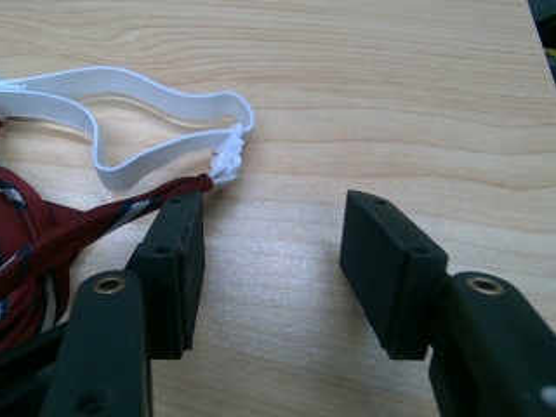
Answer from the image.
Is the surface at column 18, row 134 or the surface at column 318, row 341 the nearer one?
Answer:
The surface at column 318, row 341
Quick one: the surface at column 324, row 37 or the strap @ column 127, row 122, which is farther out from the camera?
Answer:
The surface at column 324, row 37
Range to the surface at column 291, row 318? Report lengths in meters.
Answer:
0.105 metres
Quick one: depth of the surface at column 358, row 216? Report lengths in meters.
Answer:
0.089 metres
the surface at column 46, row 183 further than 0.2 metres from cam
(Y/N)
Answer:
N
